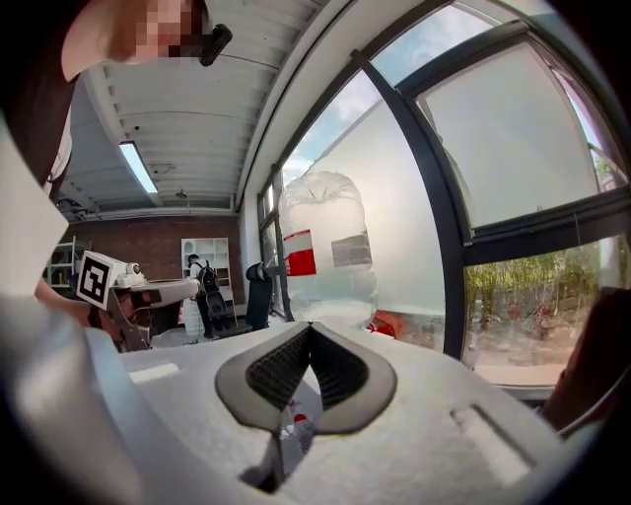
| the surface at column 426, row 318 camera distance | 57.4 cm |
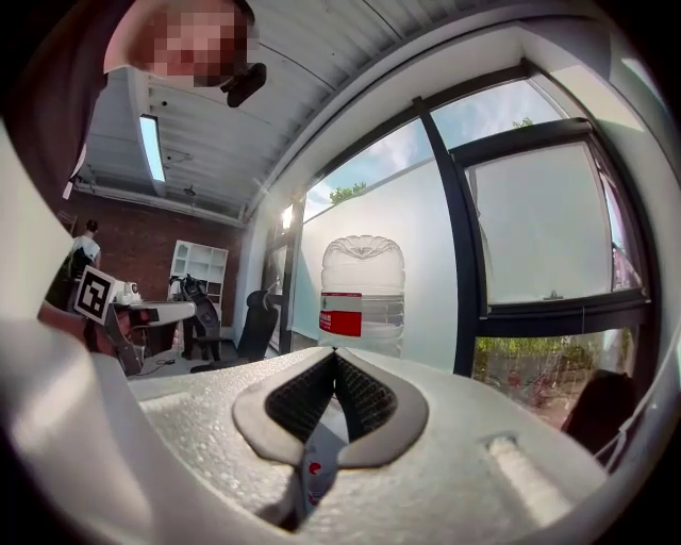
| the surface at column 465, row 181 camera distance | 61.2 cm |
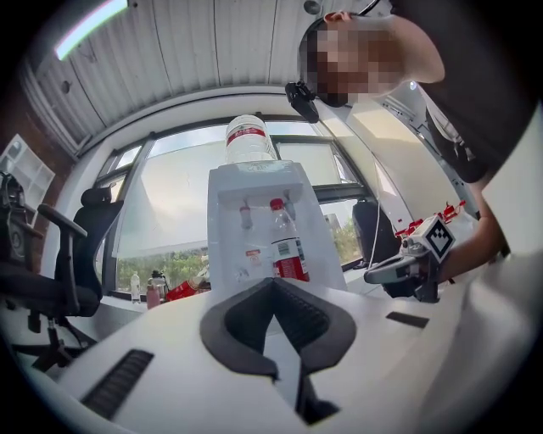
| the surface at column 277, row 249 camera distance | 24.1 cm |
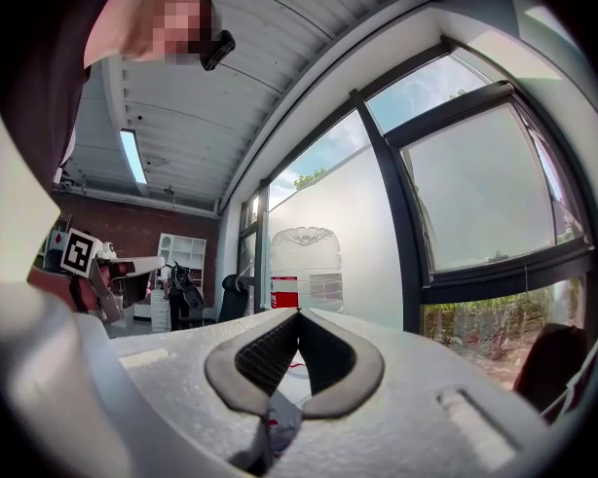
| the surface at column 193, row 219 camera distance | 302.0 cm |
